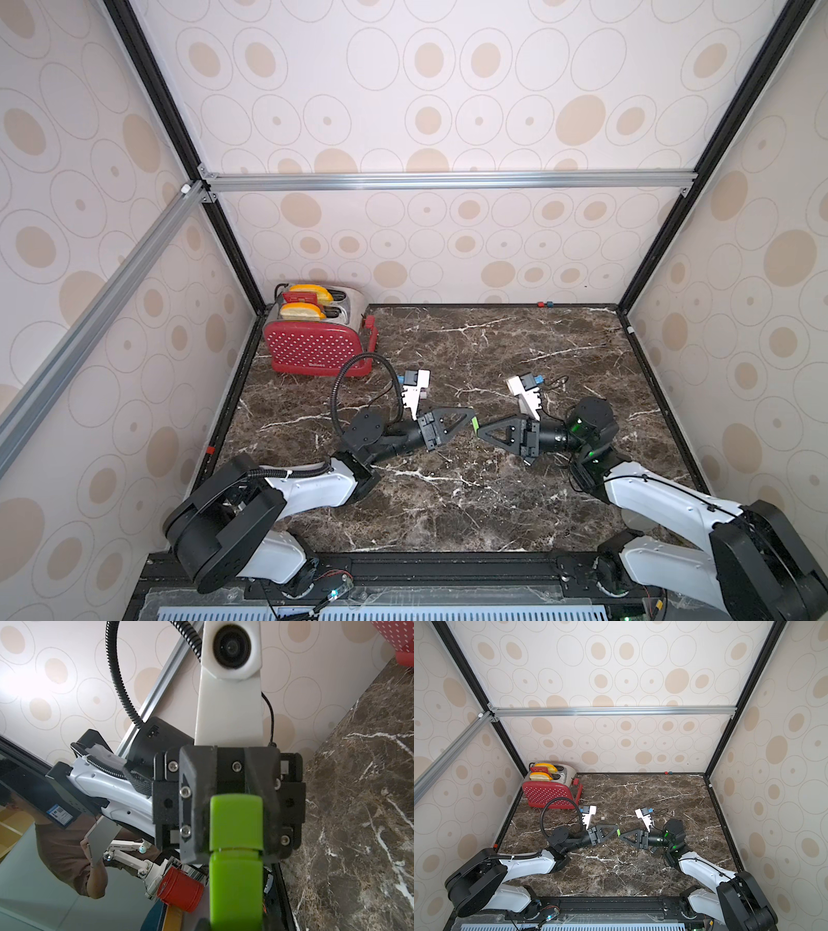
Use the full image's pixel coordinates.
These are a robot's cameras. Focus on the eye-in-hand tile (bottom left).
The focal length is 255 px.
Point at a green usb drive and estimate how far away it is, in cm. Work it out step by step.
Position in the image: (235, 858)
Edges: (209, 884), (262, 884)
Apparent span = 262 - 209 = 53 px
Real span ≈ 1.8 cm
Depth = focal length × real span / apparent span = 255 × 1.8 / 53 = 8.7 cm
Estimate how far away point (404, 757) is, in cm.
39.7
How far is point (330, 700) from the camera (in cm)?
69.7
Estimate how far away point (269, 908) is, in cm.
46.4
